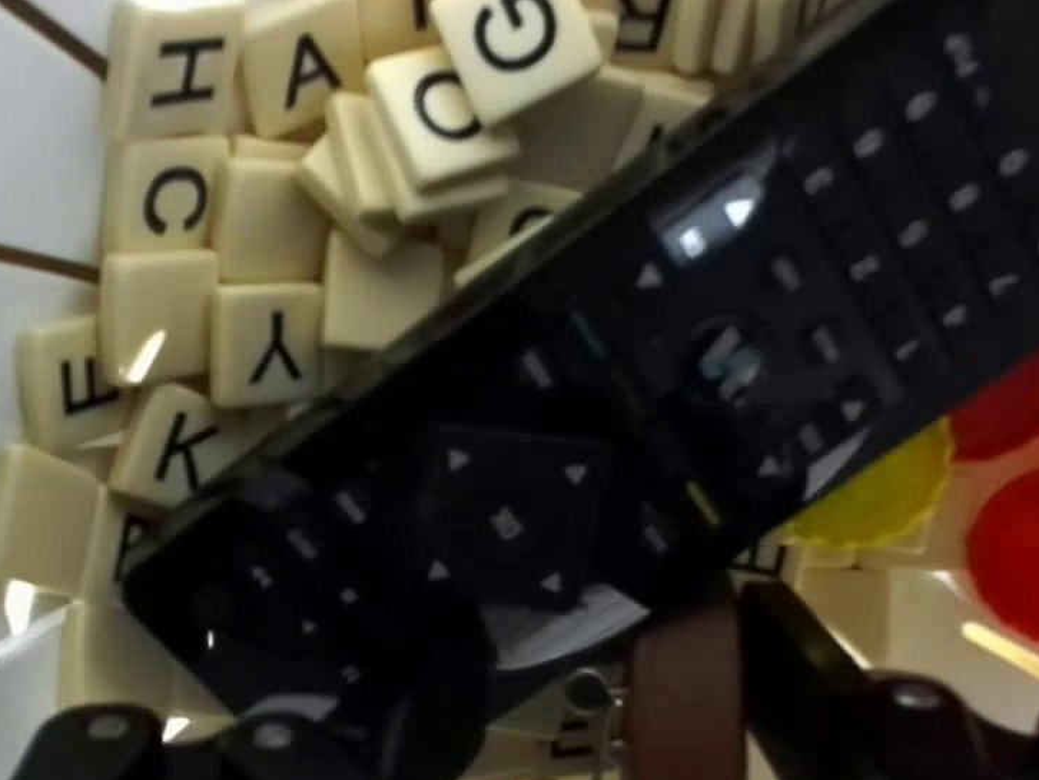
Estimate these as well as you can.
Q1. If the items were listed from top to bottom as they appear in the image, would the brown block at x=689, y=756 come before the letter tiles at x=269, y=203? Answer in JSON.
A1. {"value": "no"}

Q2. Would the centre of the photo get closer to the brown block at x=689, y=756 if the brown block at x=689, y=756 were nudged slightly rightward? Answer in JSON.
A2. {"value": "no"}

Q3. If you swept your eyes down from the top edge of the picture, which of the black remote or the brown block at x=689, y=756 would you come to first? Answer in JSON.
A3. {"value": "the black remote"}

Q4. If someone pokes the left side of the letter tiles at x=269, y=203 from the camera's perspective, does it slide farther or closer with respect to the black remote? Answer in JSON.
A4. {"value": "closer"}

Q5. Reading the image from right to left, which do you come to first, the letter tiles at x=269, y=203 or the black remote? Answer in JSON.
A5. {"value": "the black remote"}

